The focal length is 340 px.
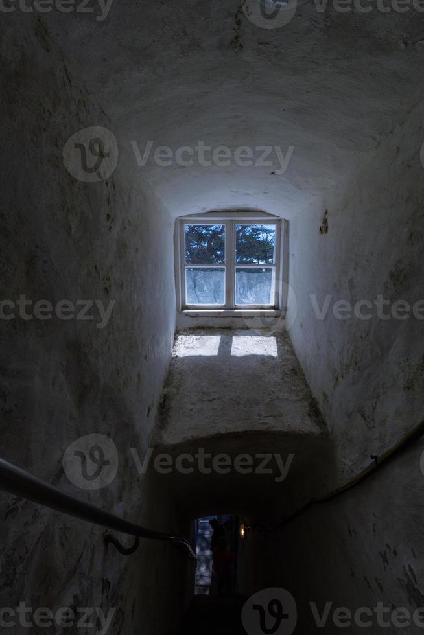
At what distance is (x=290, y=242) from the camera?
3.46 m

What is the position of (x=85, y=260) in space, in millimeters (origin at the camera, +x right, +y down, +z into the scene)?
(-402, -181, 1072)

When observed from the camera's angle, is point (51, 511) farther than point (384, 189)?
No

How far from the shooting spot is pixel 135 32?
2.88 feet

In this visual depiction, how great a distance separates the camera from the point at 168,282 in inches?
117

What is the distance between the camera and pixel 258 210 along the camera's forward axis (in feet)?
11.7

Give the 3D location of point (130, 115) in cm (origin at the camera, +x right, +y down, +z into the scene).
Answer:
(-30, -74, 123)

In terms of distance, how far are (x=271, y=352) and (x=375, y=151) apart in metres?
2.00

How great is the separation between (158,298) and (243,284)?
163 cm

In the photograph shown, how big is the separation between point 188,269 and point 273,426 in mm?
2167

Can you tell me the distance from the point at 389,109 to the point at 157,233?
1.58 meters

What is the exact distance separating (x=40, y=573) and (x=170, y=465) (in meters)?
1.42

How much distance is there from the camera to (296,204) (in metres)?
2.75

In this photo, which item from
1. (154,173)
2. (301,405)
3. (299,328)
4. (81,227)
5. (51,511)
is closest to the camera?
(51,511)

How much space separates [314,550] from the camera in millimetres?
2109

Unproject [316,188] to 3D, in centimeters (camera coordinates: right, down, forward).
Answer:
(67, -83, 216)

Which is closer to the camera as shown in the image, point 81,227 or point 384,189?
point 81,227

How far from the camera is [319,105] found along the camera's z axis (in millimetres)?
1223

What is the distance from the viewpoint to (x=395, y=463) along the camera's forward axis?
1166 mm

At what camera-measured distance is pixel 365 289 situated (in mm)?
1502

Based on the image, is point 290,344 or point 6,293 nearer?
point 6,293

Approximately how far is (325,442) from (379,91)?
1695mm

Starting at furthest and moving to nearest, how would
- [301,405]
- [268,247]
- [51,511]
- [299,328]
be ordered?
[268,247]
[299,328]
[301,405]
[51,511]
